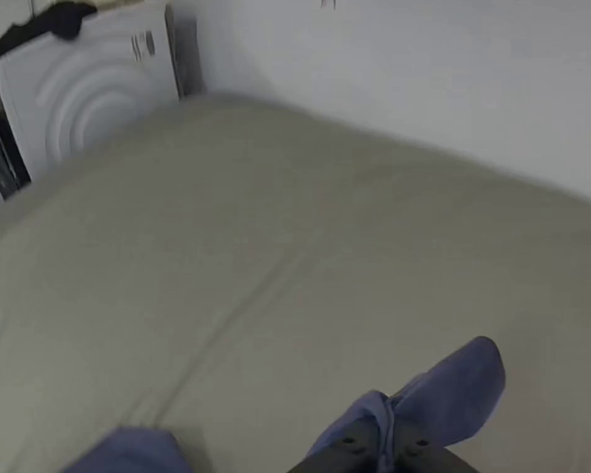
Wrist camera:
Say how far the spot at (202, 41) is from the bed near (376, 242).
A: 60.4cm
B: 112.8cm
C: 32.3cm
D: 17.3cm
B

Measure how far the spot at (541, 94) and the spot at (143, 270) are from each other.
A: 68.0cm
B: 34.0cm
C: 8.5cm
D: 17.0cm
A

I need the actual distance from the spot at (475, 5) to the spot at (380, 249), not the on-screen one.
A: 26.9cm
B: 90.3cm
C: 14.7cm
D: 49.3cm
D

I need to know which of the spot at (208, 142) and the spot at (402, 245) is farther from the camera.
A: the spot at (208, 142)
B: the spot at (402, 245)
A

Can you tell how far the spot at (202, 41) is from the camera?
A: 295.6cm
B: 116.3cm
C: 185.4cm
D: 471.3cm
B

